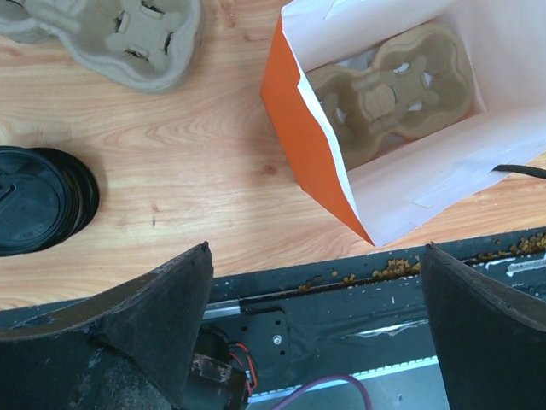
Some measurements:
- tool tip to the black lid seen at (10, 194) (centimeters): 31.4
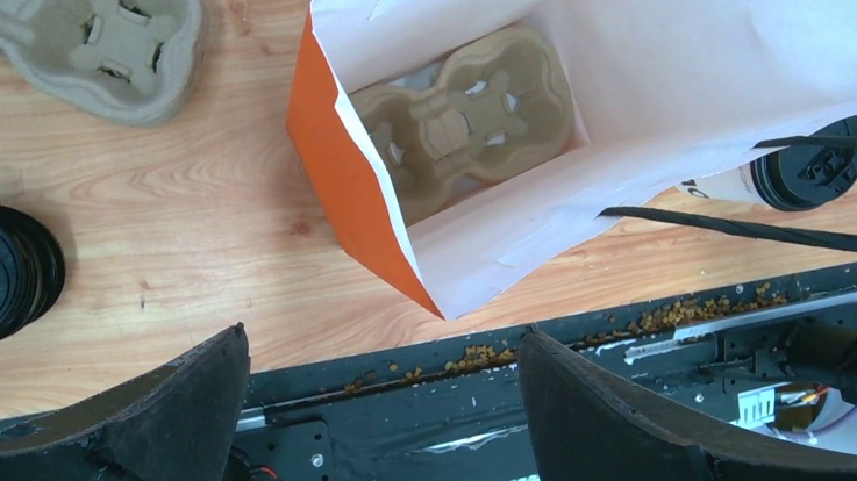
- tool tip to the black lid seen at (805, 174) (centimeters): 39.7
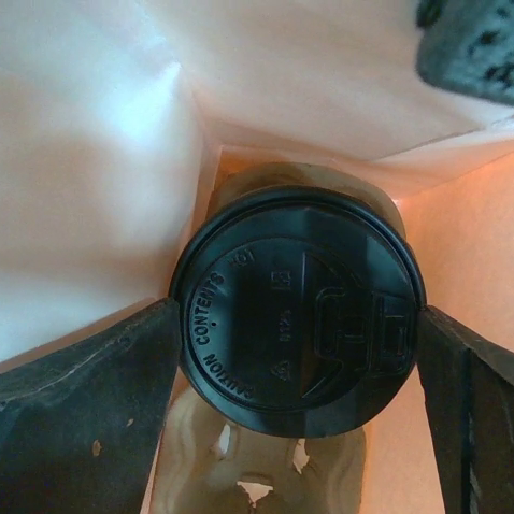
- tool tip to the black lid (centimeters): 0.7
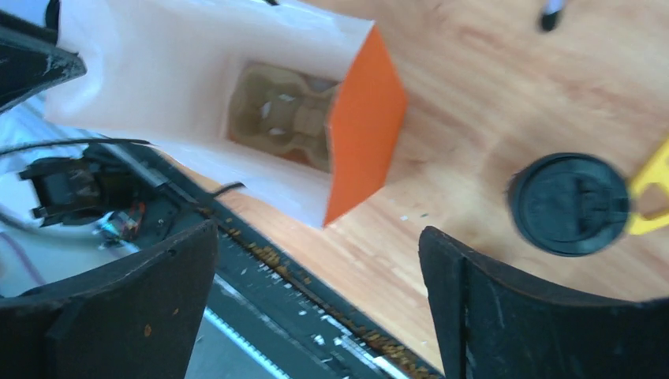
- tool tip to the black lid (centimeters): 23.9
